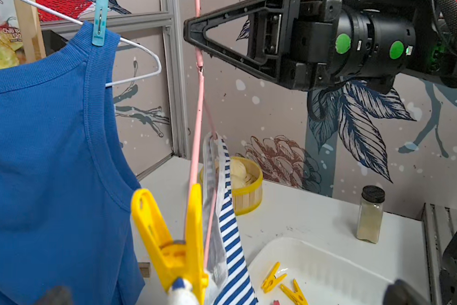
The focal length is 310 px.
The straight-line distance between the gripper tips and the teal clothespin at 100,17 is 33.2 cm.
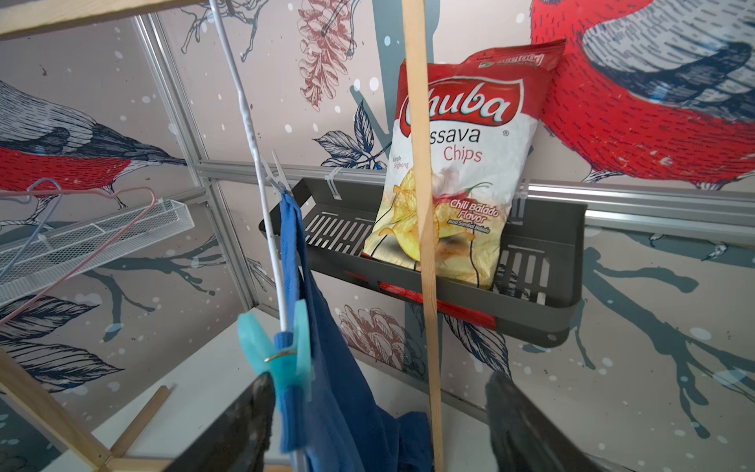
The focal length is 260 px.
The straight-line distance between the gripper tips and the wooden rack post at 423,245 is 12.6 cm.
